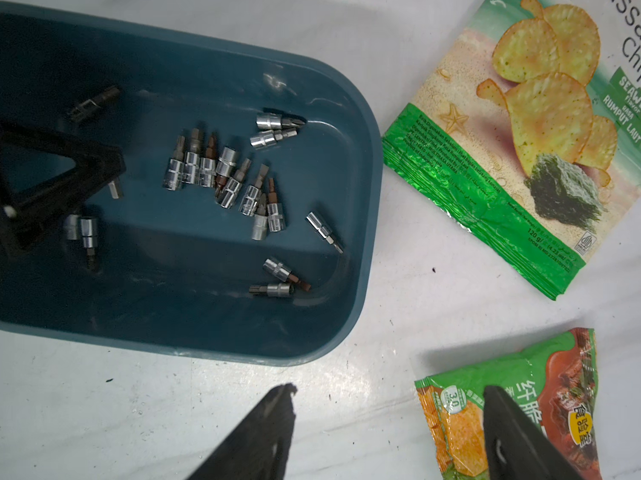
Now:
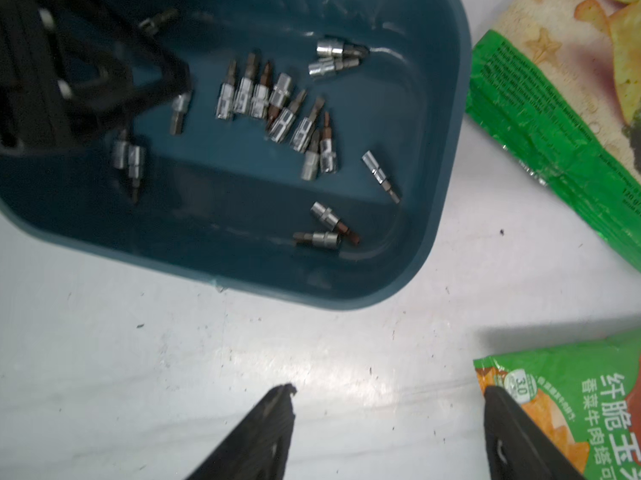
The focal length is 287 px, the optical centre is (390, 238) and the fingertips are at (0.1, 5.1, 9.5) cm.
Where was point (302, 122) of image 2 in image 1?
[248, 189]
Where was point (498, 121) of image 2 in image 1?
[422, 180]
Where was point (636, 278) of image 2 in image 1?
[544, 299]
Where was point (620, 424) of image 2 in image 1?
[533, 419]
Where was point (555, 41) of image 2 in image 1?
[463, 114]
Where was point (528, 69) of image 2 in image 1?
[442, 137]
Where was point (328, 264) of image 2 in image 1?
[284, 311]
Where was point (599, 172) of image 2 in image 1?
[508, 216]
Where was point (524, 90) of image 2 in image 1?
[441, 155]
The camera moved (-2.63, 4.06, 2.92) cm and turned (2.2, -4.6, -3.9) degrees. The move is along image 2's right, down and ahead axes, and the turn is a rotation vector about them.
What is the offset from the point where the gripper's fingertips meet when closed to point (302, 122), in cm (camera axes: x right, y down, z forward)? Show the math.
Same point in image 1: (248, 189)
Lens distortion: small
Without the rotation = (248, 189) rotated by (-2.2, 4.6, 3.9) degrees = (279, 193)
Shift in y = 193 - 122 = 71 px
Pixels from centre = 193 - 238 = -45 px
Depth = (focal length * move down - pixels from centre * move ahead) / shift = (287 * 4.06 - (-45) * 2.92) / 71 = (1165.22 - (-131.4)) / 71 = 1296.62 / 71 = 18.3 cm
Right of the camera ~ -5.6 cm
Down from the camera ~ -6.9 cm
From the fingertips = (right, down, depth) - fingertips = (-5.6, -6.9, 18.3) - (0.1, 5.1, 9.5) = (-5.7, -12.0, 8.8) cm
Between the fingers? no
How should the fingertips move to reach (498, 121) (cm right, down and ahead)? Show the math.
Same point in image 1: (422, 180)
Lens distortion: small
Without the rotation = (422, 180) rotated by (-2.2, 4.6, 3.9) degrees = (449, 194)
Shift in y = 194 - 121 = 73 px
Pixels from centre = 194 - 238 = -44 px
Depth = (focal length * move down - pixels from centre * move ahead) / shift = (287 * 4.06 - (-44) * 2.92) / 73 = (1165.22 - (-128.48)) / 73 = 1293.7 / 73 = 17.7 cm
Right of the camera ~ 6.7 cm
Down from the camera ~ -6.8 cm
From the fingertips = (right, down, depth) - fingertips = (6.7, -6.8, 17.7) - (0.1, 5.1, 9.5) = (6.6, -11.9, 8.2) cm
Between the fingers? no
